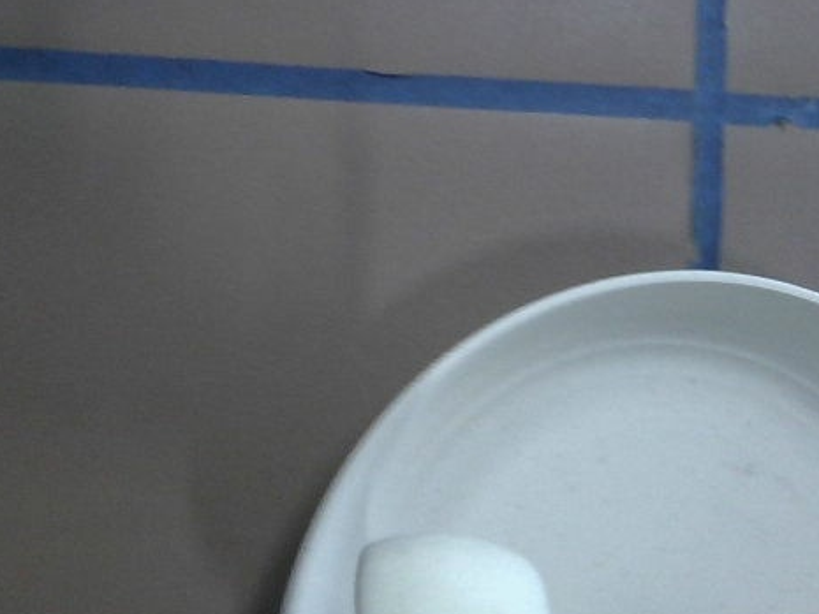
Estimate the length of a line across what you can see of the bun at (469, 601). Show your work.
True span ≈ 3.7 cm
Opposite edges: (354, 601), (548, 601)
Span in the image = 548 - 354 = 194 px
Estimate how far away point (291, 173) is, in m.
0.237
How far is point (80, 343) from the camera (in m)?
0.228
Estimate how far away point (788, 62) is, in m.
0.252
